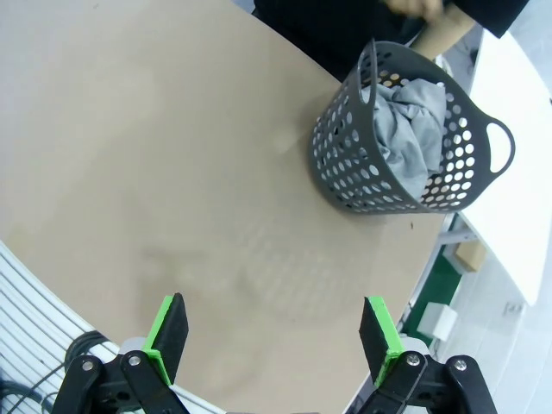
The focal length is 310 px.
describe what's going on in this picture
a basket with round holes and looped handles sits near the edge of a tan tabletop, with some cloth inside it. a person in dark clothing is partly visible behind it, and two gripper fingers poke in from the bottom of the view. there's also a white table off to the right and a white slatted surface at the lower left.
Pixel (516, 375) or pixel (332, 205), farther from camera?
I think pixel (516, 375).
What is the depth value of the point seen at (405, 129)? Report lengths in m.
Estimated at 0.414 m.
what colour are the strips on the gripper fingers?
they're bright green.
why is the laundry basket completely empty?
it isn't empty, there's some crumpled fabric inside it.
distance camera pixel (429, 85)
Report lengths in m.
Depth: 0.412 m.
